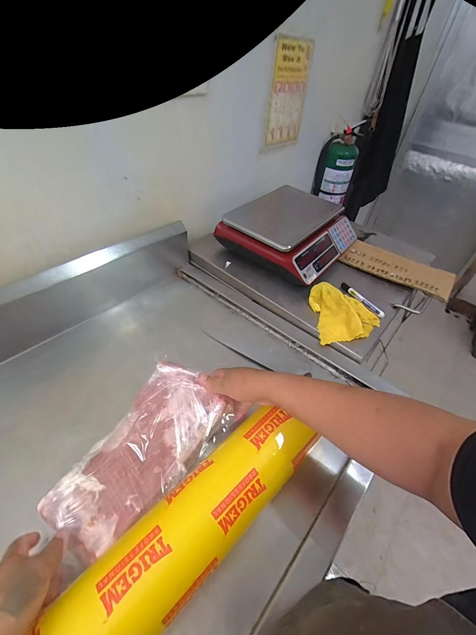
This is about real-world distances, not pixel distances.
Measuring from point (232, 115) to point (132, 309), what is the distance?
0.63 m

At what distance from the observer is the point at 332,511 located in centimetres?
42.2

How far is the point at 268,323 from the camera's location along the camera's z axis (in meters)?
0.69

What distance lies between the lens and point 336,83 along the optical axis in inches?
41.74

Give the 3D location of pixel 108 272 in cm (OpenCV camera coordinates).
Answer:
(-30.4, -10.5, 64.9)

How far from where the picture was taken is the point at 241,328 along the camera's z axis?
27.60 inches

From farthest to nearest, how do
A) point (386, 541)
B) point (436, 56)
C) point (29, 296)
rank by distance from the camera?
point (436, 56)
point (386, 541)
point (29, 296)

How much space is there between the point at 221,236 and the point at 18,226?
46.4cm

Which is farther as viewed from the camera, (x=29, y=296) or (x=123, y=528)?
(x=29, y=296)

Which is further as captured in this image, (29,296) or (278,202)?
(278,202)

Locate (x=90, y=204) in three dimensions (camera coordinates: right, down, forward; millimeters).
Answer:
(-330, -253, 619)

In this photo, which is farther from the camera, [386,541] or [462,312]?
[462,312]

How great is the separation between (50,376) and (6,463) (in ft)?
0.55

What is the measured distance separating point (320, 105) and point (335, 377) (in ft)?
3.59

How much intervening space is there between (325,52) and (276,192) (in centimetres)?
54.1

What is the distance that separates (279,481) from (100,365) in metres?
0.43

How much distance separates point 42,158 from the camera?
0.51 metres

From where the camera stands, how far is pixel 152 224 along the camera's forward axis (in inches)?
29.23

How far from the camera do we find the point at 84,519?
37.1cm

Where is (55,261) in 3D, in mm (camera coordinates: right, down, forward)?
(-404, -125, 612)

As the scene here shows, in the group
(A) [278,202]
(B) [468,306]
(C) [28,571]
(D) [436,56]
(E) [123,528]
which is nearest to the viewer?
(C) [28,571]

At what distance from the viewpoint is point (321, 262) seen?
766mm

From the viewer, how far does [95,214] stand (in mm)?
636
